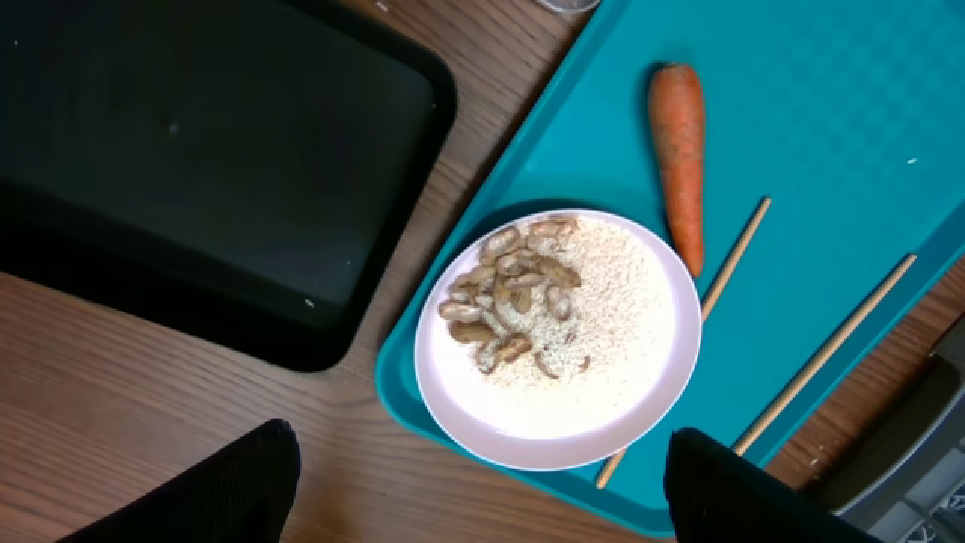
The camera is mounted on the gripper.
After the wrist spins the camera 180 degrees about its viewing axis, where does the black tray at <226, 127> appear, right or left? Answer: right
If the two vertical halves of the frame changed places, would the part of the teal tray at <833, 76> be found to the right of the centre line? Answer: no
If a pan meant to centre the black tray at <226, 127> went the right way but far too far, which edge of the view would the black tray at <226, 127> drift toward, left or right? Answer: right
